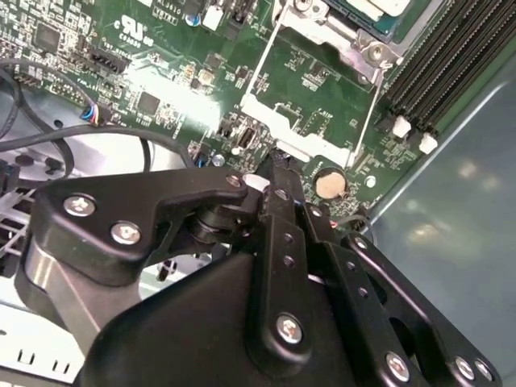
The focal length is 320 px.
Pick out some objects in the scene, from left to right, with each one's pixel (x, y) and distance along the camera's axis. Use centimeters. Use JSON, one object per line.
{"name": "black cable", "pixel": [76, 88], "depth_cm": 17.7}
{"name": "black cable", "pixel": [145, 145], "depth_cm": 20.3}
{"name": "black cable", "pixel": [167, 142], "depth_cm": 18.7}
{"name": "green circuit board", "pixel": [182, 81], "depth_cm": 17.9}
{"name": "black cable", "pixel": [343, 221], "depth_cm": 22.5}
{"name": "black memory slot", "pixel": [443, 30], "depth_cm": 16.4}
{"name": "black memory slot", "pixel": [468, 27], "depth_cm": 16.3}
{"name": "black memory slot", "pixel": [489, 35], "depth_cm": 16.5}

